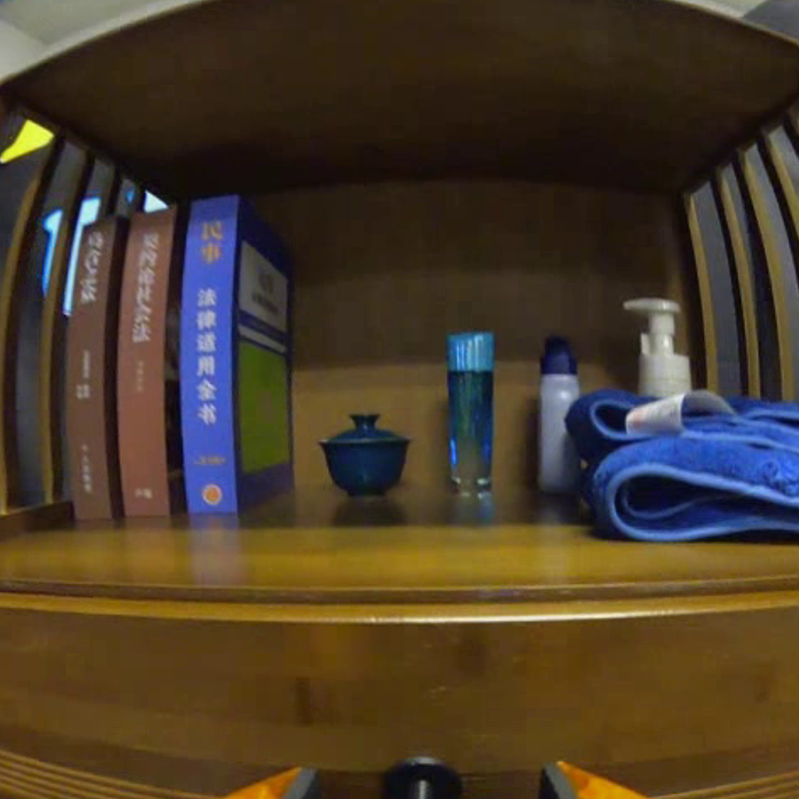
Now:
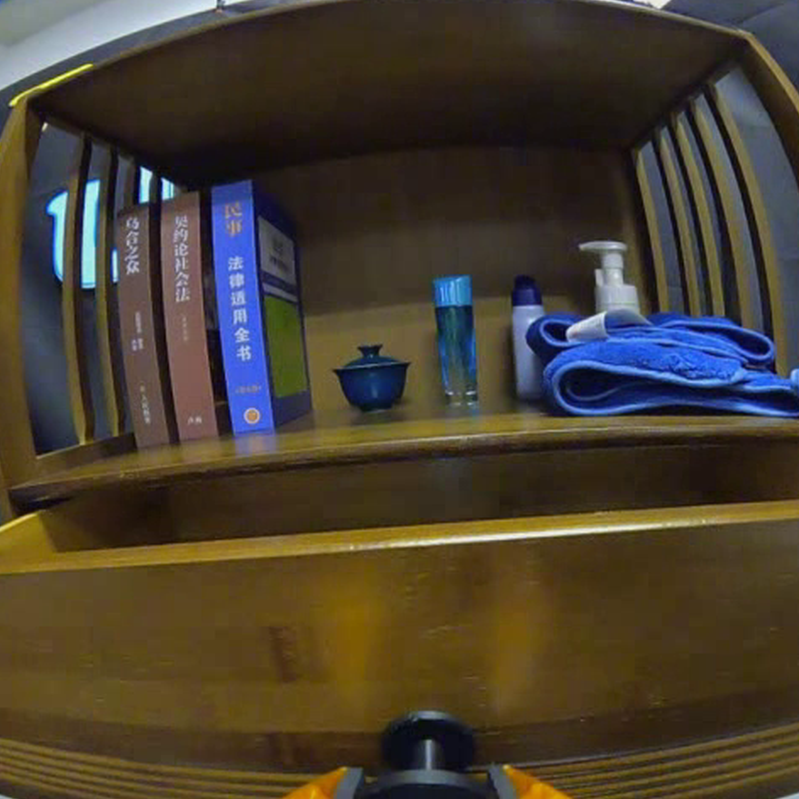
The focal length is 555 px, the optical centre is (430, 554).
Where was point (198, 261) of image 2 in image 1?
[165, 292]
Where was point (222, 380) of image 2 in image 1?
[179, 444]
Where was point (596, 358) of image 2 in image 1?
[669, 460]
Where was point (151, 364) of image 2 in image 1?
[97, 418]
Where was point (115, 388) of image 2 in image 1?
[53, 443]
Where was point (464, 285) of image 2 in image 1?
[485, 344]
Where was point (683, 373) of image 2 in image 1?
[780, 487]
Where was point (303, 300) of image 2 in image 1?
[293, 350]
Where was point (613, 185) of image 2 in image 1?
[661, 232]
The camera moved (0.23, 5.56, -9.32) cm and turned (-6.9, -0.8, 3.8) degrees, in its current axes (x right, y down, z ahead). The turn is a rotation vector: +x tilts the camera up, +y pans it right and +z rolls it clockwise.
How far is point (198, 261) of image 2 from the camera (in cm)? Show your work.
In image 1: (165, 292)
Lens distortion: too large to triangulate
Depth ≈ 38.2 cm
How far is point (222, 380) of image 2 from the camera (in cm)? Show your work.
In image 1: (179, 444)
Lens distortion: too large to triangulate
Depth ≈ 44.6 cm
